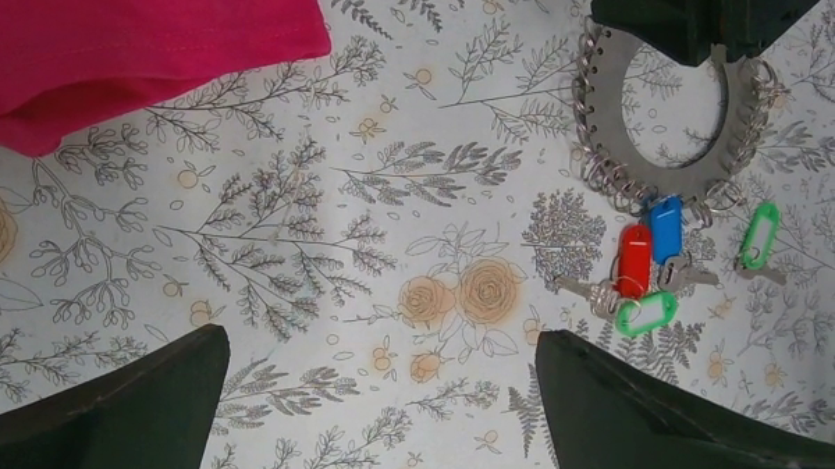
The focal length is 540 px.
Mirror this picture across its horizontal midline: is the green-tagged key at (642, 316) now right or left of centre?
right
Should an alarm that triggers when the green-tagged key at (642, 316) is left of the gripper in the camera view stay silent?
yes
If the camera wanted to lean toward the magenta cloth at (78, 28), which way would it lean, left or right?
left
